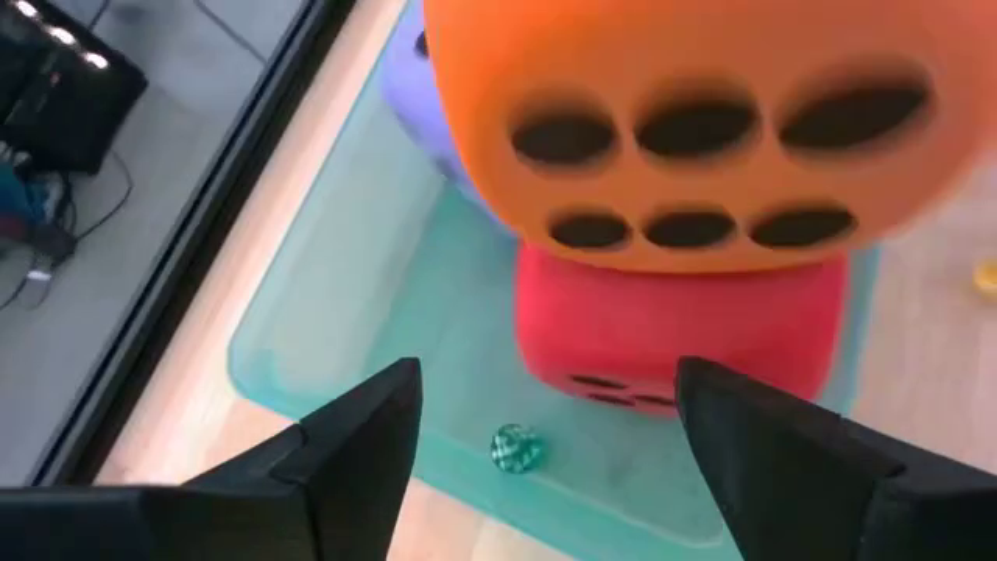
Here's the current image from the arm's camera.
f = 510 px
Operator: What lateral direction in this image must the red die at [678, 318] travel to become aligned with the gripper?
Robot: left
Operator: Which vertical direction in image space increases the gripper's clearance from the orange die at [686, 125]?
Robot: down
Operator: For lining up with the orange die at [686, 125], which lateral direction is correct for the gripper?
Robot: right
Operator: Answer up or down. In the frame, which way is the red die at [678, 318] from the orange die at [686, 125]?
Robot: down
